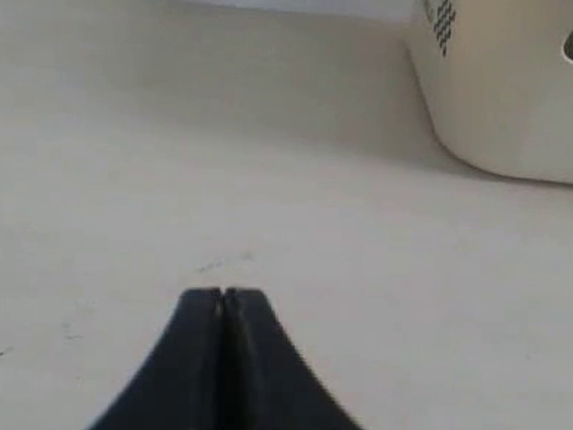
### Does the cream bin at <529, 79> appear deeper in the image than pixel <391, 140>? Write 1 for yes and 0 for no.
0

